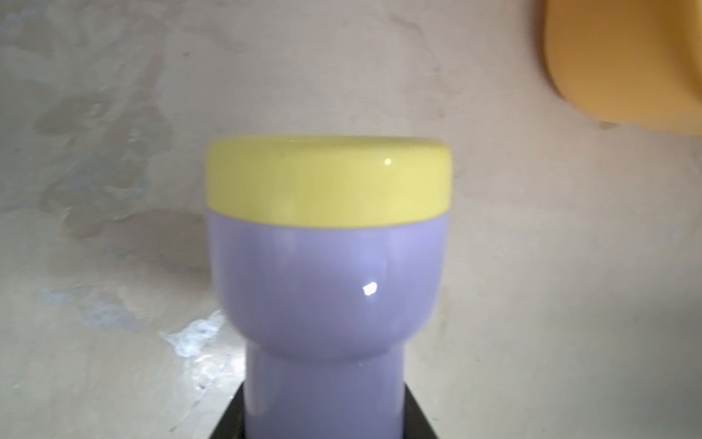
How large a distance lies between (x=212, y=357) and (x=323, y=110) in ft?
0.37

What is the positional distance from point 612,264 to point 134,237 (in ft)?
0.83

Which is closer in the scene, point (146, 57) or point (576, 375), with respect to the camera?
point (146, 57)

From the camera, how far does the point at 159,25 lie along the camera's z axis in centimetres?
12.1

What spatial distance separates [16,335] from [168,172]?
0.08 metres

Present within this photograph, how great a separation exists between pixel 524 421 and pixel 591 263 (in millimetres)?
94

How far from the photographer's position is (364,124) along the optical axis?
14.9 cm

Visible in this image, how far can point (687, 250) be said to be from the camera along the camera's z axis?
8.50 inches

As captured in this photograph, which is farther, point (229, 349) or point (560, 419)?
point (560, 419)

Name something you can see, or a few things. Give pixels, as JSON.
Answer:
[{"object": "lavender flashlight", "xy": [326, 286]}]

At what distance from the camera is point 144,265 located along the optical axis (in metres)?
0.13

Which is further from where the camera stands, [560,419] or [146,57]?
[560,419]

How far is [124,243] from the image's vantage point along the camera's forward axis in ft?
0.41

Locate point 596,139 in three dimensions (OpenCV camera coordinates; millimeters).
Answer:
(134, -41, 187)

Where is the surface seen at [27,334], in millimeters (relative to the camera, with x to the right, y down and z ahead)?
(-128, 43, 120)

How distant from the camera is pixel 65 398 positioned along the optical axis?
4.98 inches

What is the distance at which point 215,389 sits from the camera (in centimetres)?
14.3

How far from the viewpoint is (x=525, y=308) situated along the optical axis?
0.611 ft
